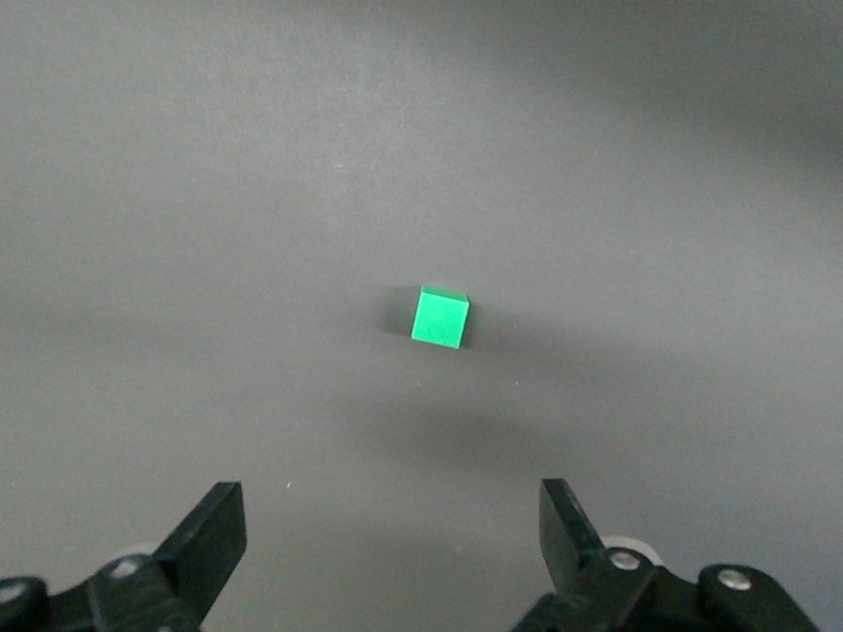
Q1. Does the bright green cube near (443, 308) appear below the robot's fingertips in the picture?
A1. no

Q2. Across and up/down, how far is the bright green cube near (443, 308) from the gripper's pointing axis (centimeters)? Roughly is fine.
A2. 2 cm to the right; 5 cm up

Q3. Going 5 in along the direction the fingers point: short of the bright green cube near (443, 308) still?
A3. yes

